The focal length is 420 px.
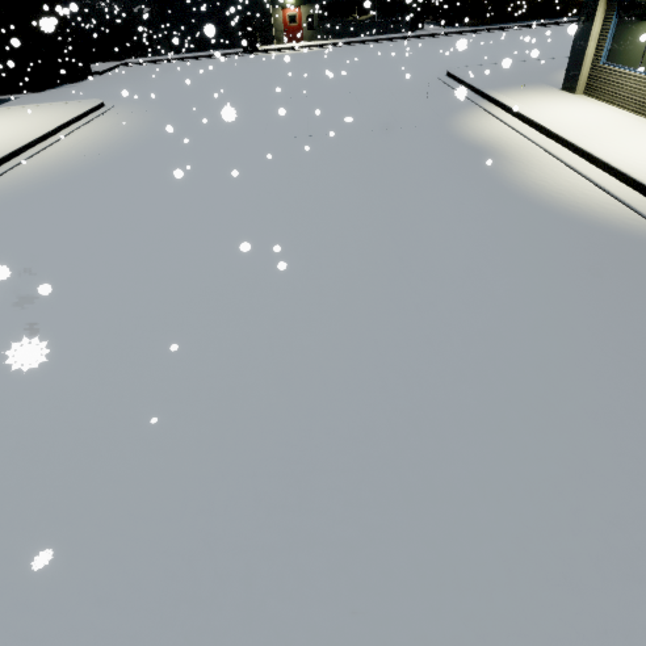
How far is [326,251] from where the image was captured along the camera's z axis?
702 cm

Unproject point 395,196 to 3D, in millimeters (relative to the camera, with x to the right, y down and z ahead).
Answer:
(1494, -2620, 8569)

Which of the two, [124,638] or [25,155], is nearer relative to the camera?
[124,638]

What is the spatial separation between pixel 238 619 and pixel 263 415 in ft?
5.81

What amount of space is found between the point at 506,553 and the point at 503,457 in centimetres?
84

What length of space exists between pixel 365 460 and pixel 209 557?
1527 mm

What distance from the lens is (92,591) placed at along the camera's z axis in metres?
3.26

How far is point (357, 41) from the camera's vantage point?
30.6 meters

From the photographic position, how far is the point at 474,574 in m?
3.18

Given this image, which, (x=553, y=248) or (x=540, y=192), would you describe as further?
(x=540, y=192)

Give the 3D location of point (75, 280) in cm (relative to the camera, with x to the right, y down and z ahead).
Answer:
(-411, -72, 686)

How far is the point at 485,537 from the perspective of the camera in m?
3.37

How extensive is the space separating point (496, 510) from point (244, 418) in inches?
97.0

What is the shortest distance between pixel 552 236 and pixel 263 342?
16.5ft

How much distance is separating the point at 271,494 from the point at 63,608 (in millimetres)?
1693

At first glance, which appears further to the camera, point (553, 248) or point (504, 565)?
point (553, 248)

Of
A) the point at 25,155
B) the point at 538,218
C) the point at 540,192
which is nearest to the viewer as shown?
the point at 538,218

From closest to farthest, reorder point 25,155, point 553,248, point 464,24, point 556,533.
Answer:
point 556,533, point 553,248, point 25,155, point 464,24

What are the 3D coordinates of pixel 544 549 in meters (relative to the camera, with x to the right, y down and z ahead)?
(1.67, 1.70, 3.29)

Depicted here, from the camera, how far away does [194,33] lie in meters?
32.1

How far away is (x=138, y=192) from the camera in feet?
32.3

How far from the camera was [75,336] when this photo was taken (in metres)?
5.68

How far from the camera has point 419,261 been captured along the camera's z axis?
259 inches
